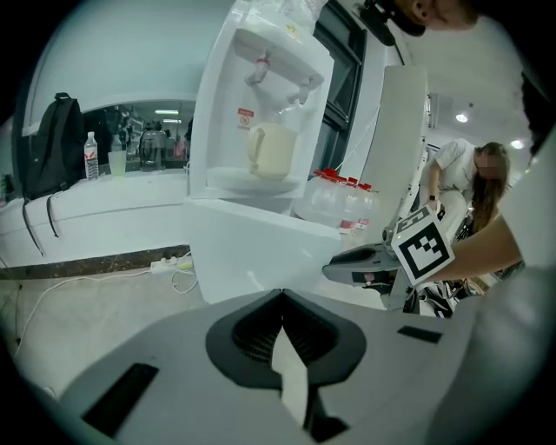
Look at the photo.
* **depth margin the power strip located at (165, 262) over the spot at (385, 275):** 29.6 cm
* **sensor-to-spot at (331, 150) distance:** 128.8 cm
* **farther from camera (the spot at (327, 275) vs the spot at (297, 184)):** the spot at (297, 184)
